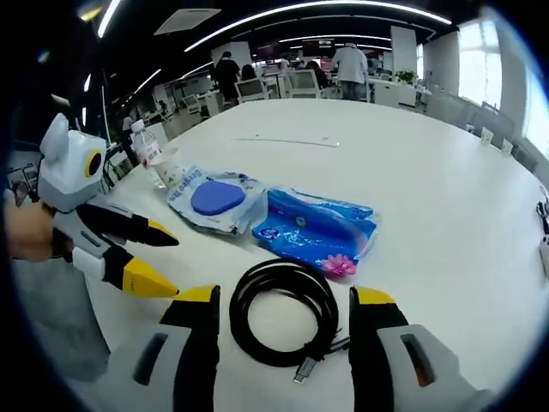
Q: delta depth the blue packet at (x=316, y=231) vs the spot at pixel (x=369, y=263)?
A: 0.029 m
Q: How far does the camera sit from the white table at (x=429, y=172)?
A: 0.278 m
Q: Can you tell me whether the spot at pixel (x=212, y=233) or the spot at pixel (x=338, y=232) is closer to the camera?
A: the spot at pixel (x=338, y=232)
Q: Which one is farther, camera-wise: the spot at pixel (x=282, y=142) or the wipes pack at (x=215, y=199)?
A: the spot at pixel (x=282, y=142)
